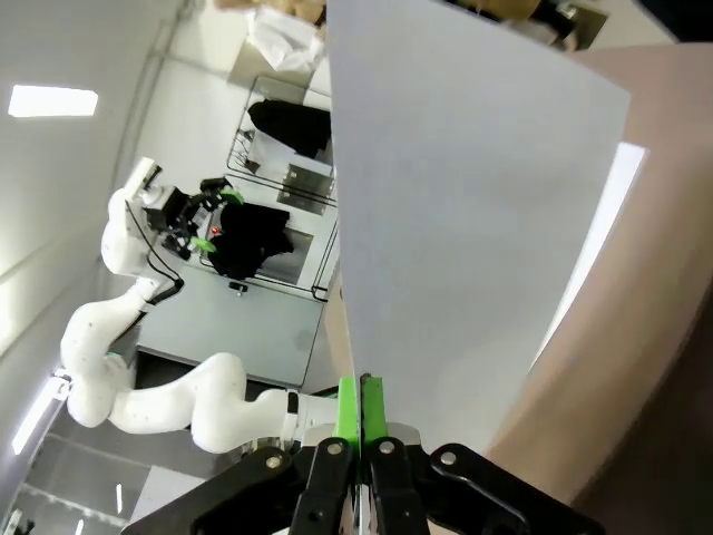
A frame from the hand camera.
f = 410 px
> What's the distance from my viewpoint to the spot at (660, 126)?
225 mm
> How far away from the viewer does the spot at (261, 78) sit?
3150 mm
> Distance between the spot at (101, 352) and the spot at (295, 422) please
453 mm
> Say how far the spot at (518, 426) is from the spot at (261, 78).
3543 mm
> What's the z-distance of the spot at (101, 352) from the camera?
767 mm
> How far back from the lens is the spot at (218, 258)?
3646 mm
